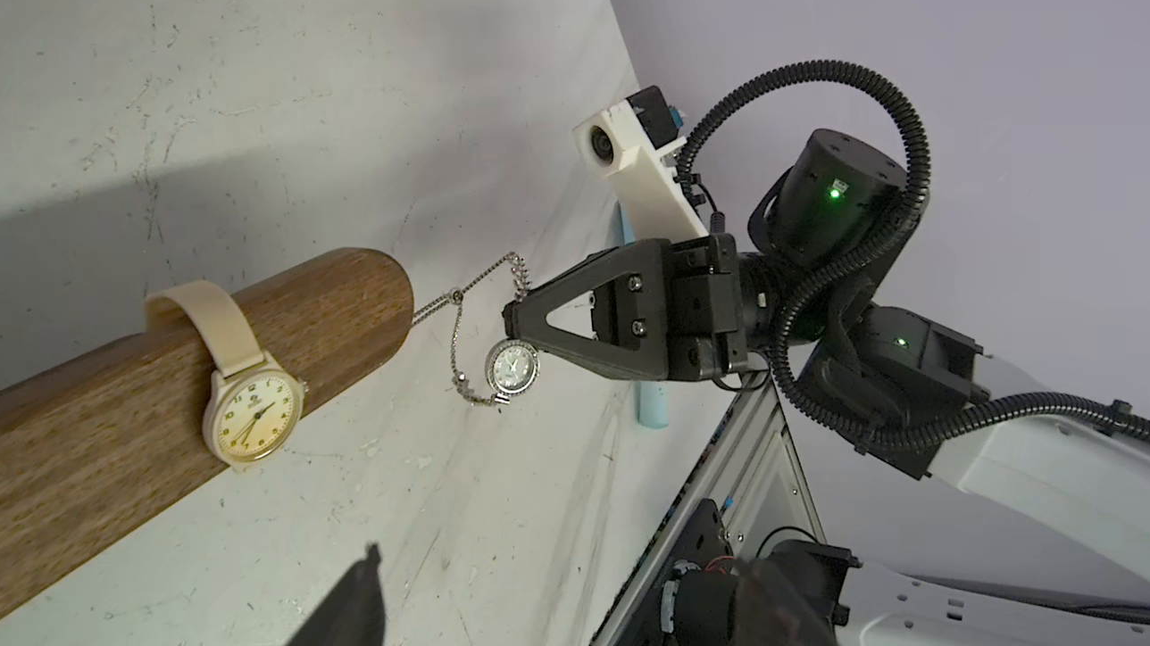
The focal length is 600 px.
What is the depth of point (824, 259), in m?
0.320
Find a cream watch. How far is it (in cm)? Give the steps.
Location: (253, 410)
Endpoints: (191, 282), (273, 451)
Span in the image = √((273 − 191)² + (451 − 282)²) = 188 px
True span ≈ 6.2 cm
Distance = focal length × true span / span in the image = 600 × 6.2 / 188 = 19.8 cm
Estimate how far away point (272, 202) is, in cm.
31.6
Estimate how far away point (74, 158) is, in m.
0.254
